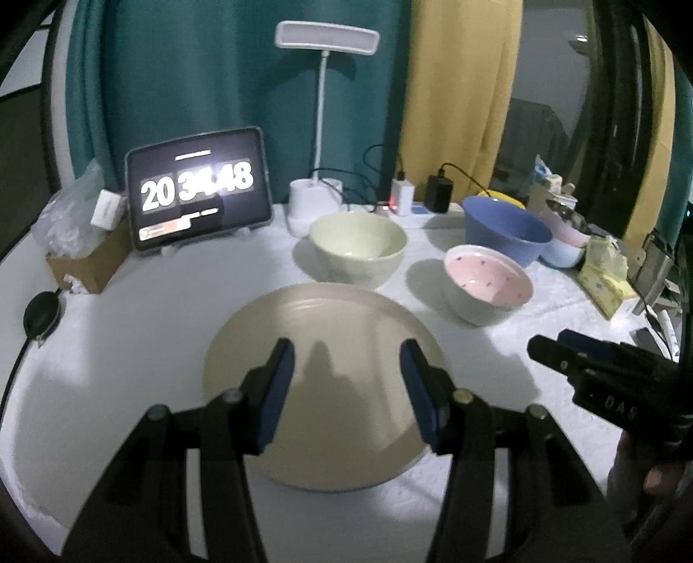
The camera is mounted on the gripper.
**Question:** how far is the desk lamp @ (315, 201) from the pink spotted bowl @ (487, 288) in real life
I need it in centimetres.
**Answer:** roughly 29.9 centimeters

**Question:** how far is the tablet clock @ (199, 191) from the spot at (494, 402) in real life
I need it in centimetres.
**Answer:** roughly 47.9 centimeters

**Question:** how far is the large cream plate @ (325, 390) from the cream bowl @ (357, 249) in real life
I need it in centimetres.
**Answer:** roughly 21.3 centimeters

**Question:** how far is the spot at (183, 265) from the spot at (383, 138) in real life
I need it in centimetres.
**Answer:** roughly 42.5 centimeters

**Question:** how far is the spot at (308, 358) from the spot at (542, 232) in real life
I need it in centimetres.
**Answer:** roughly 40.8 centimeters

**Question:** how far is the spot at (551, 215) from the spot at (340, 114) in real life
I need it in centimetres.
**Answer:** roughly 41.0 centimeters

**Question:** the cream bowl @ (357, 249) or the large cream plate @ (325, 390) nearer to camera
**Answer:** the large cream plate

